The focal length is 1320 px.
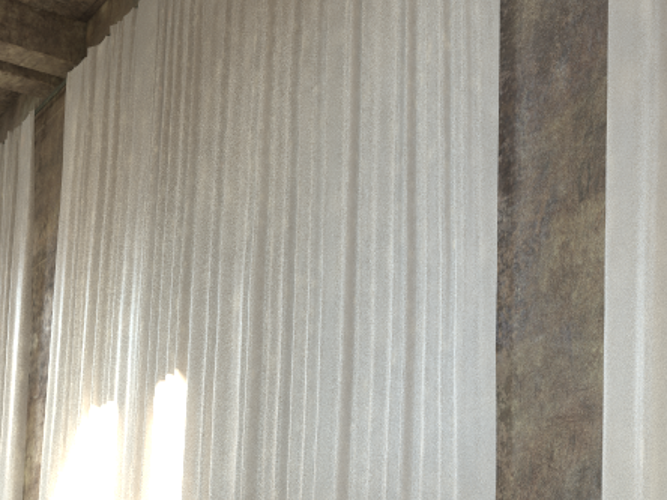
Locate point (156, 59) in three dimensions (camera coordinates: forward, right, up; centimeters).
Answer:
(1366, -177, 187)

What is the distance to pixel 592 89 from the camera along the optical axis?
8.20 meters

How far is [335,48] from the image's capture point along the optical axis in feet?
34.7

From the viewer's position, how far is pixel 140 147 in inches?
536

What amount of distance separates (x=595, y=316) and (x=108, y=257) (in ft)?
23.6

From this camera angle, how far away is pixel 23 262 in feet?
52.9

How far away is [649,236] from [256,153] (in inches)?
191

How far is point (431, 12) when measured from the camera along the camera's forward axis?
9512 millimetres

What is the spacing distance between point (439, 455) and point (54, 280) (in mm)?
8265

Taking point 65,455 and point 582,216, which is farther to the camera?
point 65,455

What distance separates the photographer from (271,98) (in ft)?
37.4

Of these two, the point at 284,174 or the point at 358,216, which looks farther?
the point at 284,174

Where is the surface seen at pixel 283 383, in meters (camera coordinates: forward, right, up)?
(10.21, -0.39, -1.02)

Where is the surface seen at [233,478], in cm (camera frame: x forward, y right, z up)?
(1056, -80, -183)

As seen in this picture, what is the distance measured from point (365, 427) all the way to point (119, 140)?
603cm

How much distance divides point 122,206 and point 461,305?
603cm

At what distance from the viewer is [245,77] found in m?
11.9

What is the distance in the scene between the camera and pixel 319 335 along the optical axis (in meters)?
9.87

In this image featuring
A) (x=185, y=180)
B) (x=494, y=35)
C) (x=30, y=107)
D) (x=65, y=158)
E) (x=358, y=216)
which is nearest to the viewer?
(x=494, y=35)

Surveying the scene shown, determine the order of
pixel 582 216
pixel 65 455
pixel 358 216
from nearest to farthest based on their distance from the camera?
pixel 582 216, pixel 358 216, pixel 65 455

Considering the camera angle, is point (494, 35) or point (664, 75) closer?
point (664, 75)

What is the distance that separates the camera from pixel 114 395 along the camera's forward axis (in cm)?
1299

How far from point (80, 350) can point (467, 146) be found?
21.3 ft
